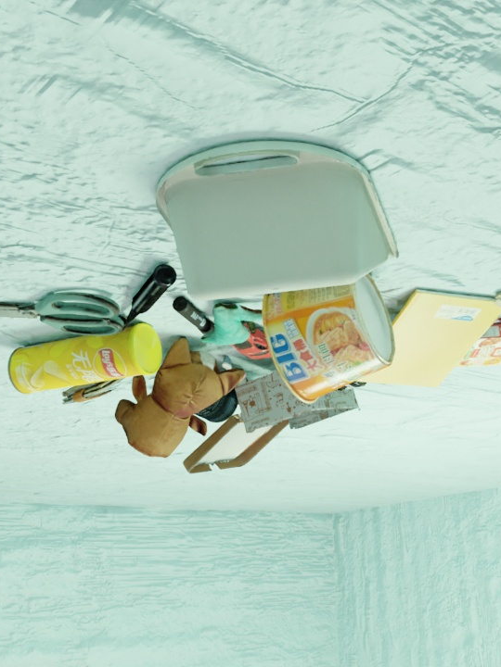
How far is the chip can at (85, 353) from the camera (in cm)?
118.2
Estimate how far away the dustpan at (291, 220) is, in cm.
84.4
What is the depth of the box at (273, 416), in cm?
137.3
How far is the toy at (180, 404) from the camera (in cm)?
127.7
